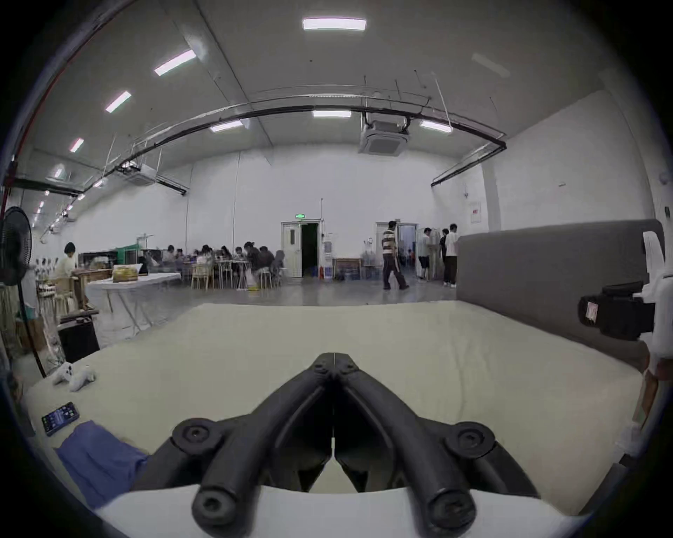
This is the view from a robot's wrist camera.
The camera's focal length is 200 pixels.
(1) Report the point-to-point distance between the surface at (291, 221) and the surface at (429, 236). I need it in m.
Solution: 5.06 metres
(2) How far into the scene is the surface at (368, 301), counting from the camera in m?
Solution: 3.95 metres
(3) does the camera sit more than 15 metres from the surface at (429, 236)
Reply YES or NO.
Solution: NO
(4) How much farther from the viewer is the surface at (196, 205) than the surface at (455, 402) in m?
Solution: 6.48 metres
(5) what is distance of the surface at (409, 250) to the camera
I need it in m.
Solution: 7.60 metres
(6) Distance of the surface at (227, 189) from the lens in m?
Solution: 6.92 metres
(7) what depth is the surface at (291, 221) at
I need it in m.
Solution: 7.23 metres
